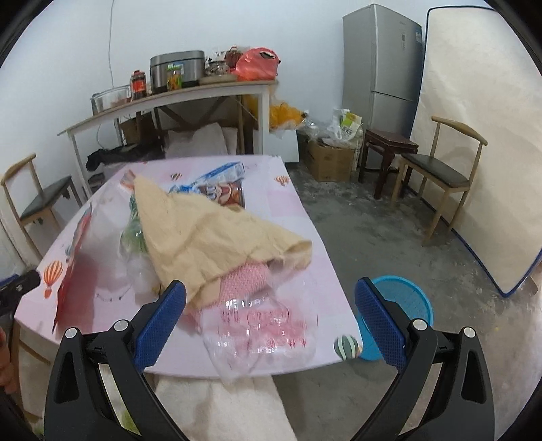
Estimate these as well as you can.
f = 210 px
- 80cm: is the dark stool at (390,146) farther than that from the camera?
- Yes.
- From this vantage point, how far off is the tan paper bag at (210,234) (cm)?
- 22.1cm.
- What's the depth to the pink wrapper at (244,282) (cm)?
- 21.1cm.
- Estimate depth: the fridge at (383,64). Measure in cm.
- 114.8cm.
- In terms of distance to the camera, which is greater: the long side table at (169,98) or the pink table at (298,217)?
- The long side table.
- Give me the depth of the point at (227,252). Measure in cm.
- 21.4cm.
